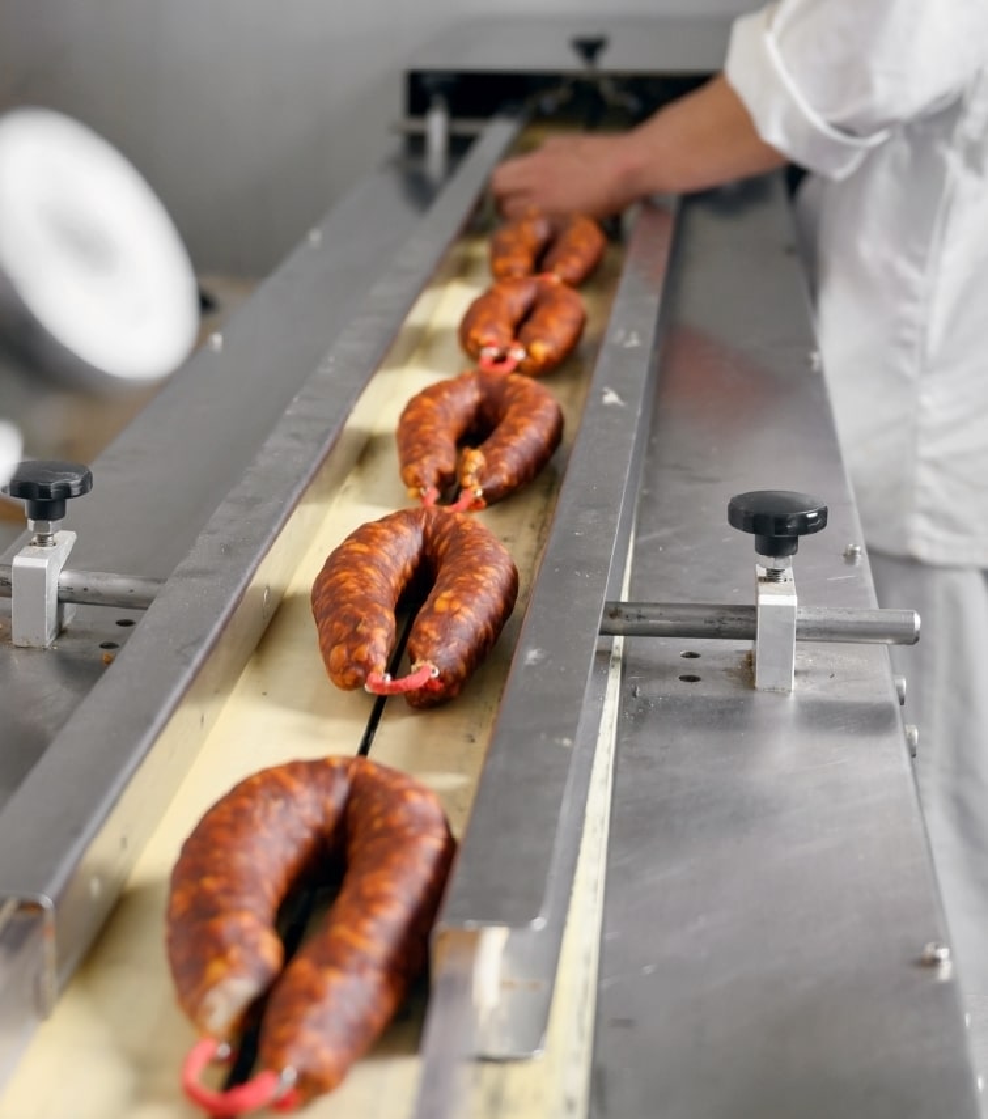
- What's the grasp width for the red string tie @ (402, 682)?
- approximately 0.8 cm
- Planning a pinch grasp on the sausage on conveyor belt @ (344, 941): how wide is it?
- approximately 12.0 cm
- So how long's the metal rod @ (745, 622)?
- approximately 17.3 cm
- Set the gripper width for the metal rod @ (745, 622): how wide is it?
- approximately 1.9 cm
- camera to the metal rod @ (745, 622) distance pls
- approximately 121.0 cm
